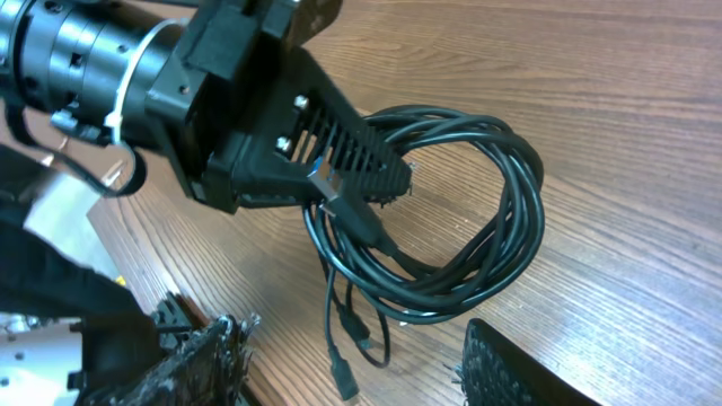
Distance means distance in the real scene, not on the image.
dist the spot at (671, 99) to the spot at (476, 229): 0.218 m
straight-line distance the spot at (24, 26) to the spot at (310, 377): 0.361 m
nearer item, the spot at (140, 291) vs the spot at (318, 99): the spot at (318, 99)
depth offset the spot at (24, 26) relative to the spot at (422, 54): -0.397 m
